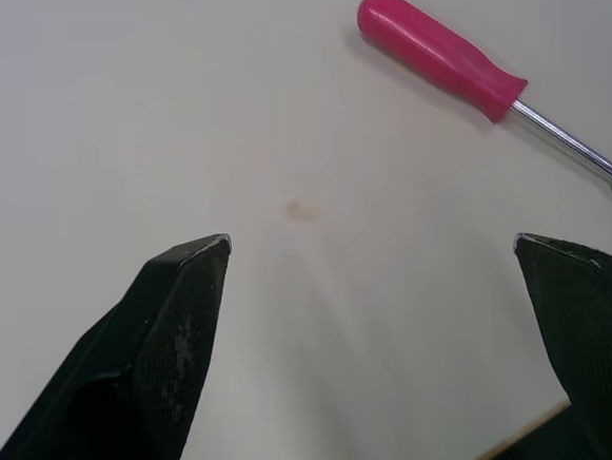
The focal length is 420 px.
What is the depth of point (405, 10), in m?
0.19
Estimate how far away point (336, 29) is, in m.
0.22
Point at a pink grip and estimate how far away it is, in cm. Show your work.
Position in the image: (390, 21)
Opposite edges: (361, 2), (511, 102)
Apparent size = √((511 − 361)² + (102 − 2)²) = 180 px
Actual size ≈ 8.4 cm
Depth = focal length × actual size ÷ apparent size = 420 × 8.4 ÷ 180 = 19.6 cm
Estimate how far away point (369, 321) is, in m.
0.17
